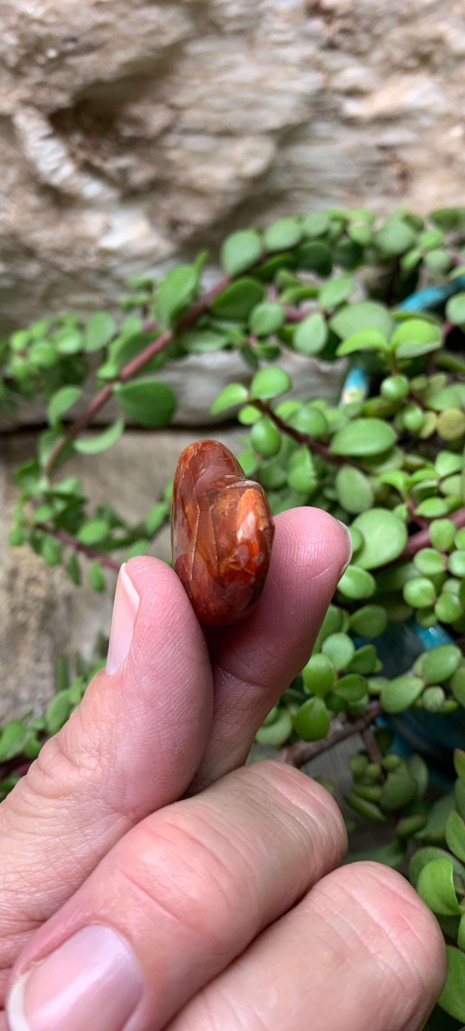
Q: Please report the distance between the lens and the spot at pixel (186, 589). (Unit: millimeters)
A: 115 millimeters
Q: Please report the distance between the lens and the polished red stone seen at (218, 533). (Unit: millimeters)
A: 107 millimeters
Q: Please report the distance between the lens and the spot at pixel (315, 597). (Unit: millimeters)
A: 125 millimeters
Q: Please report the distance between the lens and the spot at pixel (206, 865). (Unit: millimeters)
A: 109 millimeters
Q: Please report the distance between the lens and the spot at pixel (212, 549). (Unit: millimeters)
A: 107 millimeters
